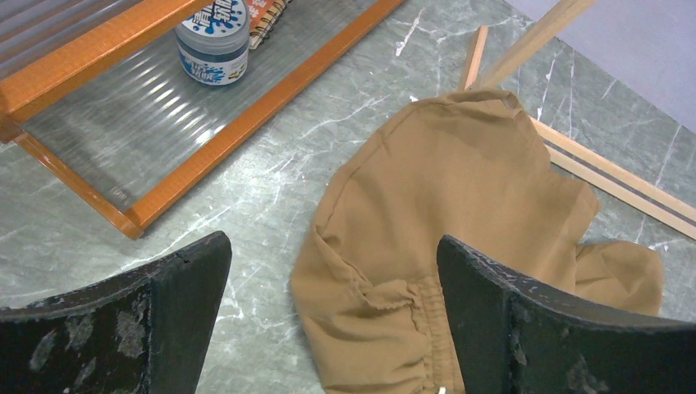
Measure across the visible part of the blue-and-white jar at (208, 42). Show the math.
Actual size ≈ 6.0 cm
Edge pixels: (177, 42), (248, 42)
Size in the image = 248 - 177 = 71 px
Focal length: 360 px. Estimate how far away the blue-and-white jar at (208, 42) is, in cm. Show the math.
Distance = focal length · actual size / size in the image = 360 · 6.0 / 71 = 30.4 cm
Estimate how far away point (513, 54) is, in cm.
36.1
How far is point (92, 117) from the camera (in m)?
0.33
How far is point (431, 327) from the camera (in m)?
0.33
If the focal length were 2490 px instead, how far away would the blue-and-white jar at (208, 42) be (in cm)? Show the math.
Distance = focal length · actual size / size in the image = 2490 · 6.0 / 71 = 210.4 cm
